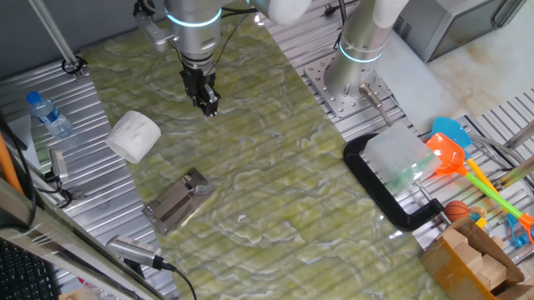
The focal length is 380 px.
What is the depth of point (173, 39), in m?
0.729
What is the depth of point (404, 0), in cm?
90.9
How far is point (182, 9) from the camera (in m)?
0.647
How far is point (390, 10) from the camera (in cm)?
91.1
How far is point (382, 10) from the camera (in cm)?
90.1
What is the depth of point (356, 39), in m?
1.021
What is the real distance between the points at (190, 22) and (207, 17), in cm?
3.1
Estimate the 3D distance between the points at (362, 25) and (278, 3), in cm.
42.7
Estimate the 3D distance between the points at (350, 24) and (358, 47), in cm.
6.4
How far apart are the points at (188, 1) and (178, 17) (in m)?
0.045
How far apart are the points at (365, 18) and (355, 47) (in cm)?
10.0
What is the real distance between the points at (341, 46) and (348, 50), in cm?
3.2
